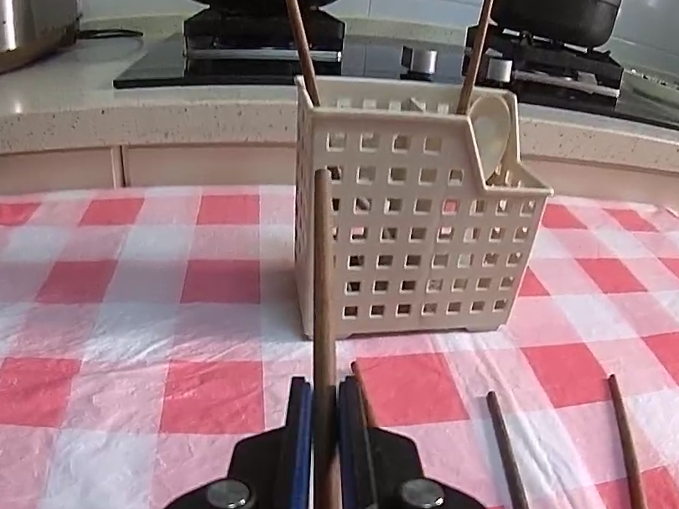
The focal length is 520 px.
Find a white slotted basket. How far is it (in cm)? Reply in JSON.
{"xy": [432, 247], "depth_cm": 30.2}
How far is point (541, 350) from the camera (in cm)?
33.4
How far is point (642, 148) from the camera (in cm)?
53.4
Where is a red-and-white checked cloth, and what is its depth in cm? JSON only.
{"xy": [83, 357], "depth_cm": 29.9}
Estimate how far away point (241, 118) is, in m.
0.468
